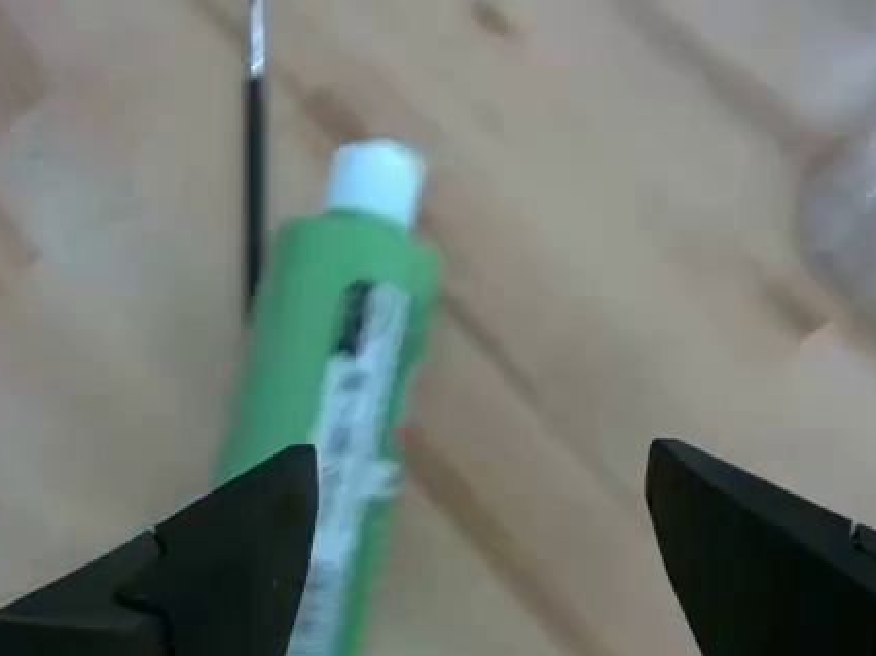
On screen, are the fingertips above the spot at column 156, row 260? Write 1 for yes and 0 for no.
0
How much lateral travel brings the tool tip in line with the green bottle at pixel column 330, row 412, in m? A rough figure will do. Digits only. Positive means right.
-0.04
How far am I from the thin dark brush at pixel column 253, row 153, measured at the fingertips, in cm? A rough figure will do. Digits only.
17
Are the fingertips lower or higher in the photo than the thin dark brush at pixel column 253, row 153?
lower
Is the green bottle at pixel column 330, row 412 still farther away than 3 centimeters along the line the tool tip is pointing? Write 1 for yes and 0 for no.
1
